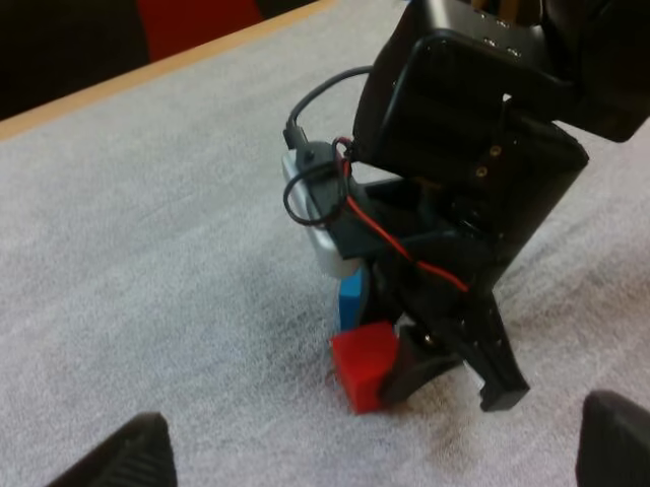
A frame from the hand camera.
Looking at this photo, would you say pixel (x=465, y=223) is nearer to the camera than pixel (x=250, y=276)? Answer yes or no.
yes
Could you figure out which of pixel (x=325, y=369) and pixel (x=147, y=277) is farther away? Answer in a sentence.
It's pixel (x=147, y=277).
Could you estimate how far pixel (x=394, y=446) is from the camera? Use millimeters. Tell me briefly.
Somewhere near 355 mm.
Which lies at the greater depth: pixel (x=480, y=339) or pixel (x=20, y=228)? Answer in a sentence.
Pixel (x=20, y=228) is farther.
